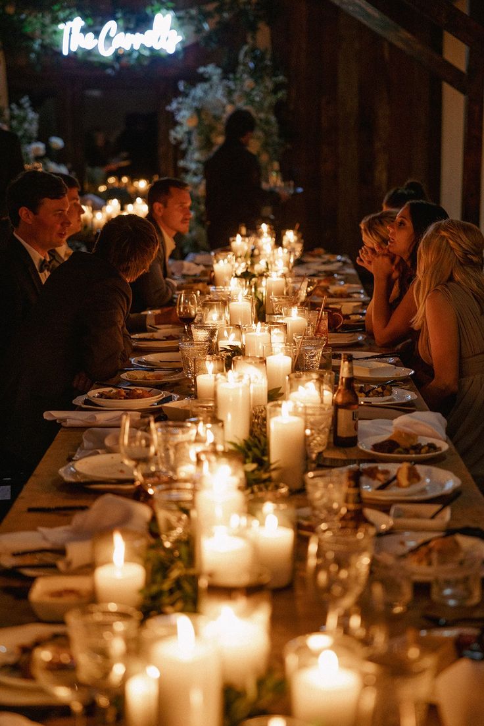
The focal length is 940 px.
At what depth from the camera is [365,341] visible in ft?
14.1

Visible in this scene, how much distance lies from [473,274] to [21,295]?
1922 millimetres

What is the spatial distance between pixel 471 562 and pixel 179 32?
35.9ft

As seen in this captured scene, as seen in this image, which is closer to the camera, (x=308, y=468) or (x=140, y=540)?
(x=140, y=540)

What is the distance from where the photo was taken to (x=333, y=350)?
4039 millimetres

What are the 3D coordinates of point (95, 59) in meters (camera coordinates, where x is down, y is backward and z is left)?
(-3.68, -11.41, 1.78)

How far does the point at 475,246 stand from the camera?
3.61 metres

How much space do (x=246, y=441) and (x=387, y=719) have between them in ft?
3.69

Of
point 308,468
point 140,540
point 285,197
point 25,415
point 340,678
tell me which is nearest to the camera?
point 340,678

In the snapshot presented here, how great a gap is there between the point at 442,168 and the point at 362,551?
9.19 m

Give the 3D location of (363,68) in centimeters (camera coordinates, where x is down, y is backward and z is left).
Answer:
(-315, -1006, -130)

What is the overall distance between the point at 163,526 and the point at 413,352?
2750mm

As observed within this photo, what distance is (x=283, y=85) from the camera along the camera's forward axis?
1054cm

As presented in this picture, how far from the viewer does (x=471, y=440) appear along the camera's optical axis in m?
3.43

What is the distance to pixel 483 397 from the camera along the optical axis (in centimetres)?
350

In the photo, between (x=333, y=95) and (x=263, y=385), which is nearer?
(x=263, y=385)

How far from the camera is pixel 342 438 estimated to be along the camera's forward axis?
7.98 feet

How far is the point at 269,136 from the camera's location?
10164mm

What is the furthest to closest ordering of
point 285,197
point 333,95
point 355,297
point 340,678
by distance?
point 333,95, point 285,197, point 355,297, point 340,678

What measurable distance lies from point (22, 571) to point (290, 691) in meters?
0.71

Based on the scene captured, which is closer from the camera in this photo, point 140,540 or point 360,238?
point 140,540

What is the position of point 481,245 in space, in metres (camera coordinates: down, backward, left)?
(-0.45, -3.63, -0.92)

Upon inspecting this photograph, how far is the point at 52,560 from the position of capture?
5.61ft
